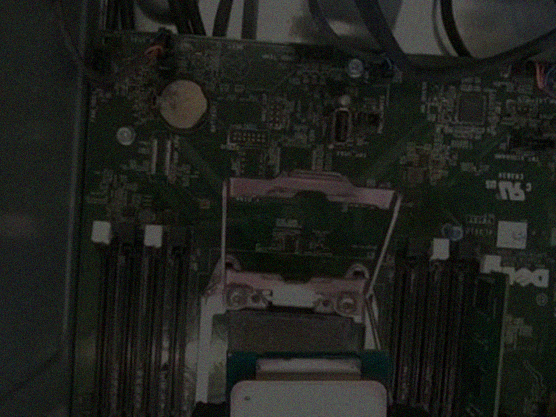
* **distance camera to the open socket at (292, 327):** 0.234 meters.
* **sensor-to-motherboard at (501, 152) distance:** 0.239 meters.
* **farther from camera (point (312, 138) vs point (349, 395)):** Point (312, 138).
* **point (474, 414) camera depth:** 0.223 meters.
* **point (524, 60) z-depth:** 0.235 meters.
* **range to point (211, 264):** 0.236 meters.
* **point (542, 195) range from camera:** 0.240 meters.
